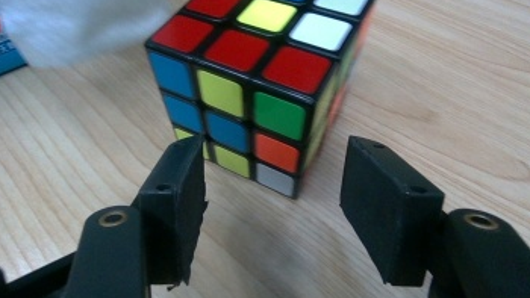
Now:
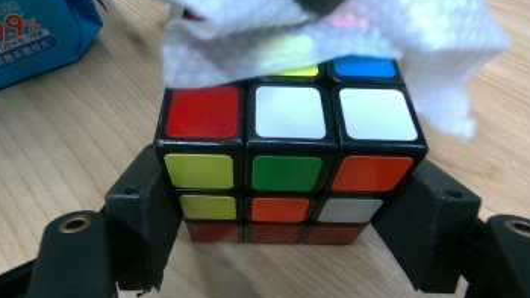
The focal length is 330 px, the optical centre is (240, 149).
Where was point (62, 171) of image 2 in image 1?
[67, 131]
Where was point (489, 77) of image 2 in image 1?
[436, 40]
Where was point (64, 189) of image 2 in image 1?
[68, 145]
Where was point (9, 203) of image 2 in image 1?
[25, 157]
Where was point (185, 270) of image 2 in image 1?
hidden
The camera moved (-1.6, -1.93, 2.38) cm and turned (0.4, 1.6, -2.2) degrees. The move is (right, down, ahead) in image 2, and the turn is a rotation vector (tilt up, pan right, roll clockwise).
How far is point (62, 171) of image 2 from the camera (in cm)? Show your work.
Same point in image 1: (67, 131)
Lens distortion: small
Without the rotation = (67, 131) rotated by (-0.4, -1.6, 2.2) degrees = (56, 126)
Shift in y = 126 - 171 = -45 px
Pixels from centre = 126 - 149 = -23 px
Depth = (focal length * move down - pixels from centre * move ahead) / shift = (330 * (-1.93) - (-23) * 2.38) / (-45) = (-636.9 - (-54.74)) / (-45) = -582.16 / (-45) = 12.9 cm
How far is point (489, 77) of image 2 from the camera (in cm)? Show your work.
Same point in image 1: (436, 40)
Lens distortion: small
Without the rotation = (436, 40) rotated by (-0.4, -1.6, 2.2) degrees = (427, 52)
Shift in x = 427 - 489 = -62 px
Pixels from centre = 427 - 240 = 187 px
Depth = (focal length * move right - pixels from centre * move ahead) / shift = (330 * (-1.6) - 187 * 2.38) / (-62) = (-528 - 445.06) / (-62) = -973.06 / (-62) = 15.7 cm
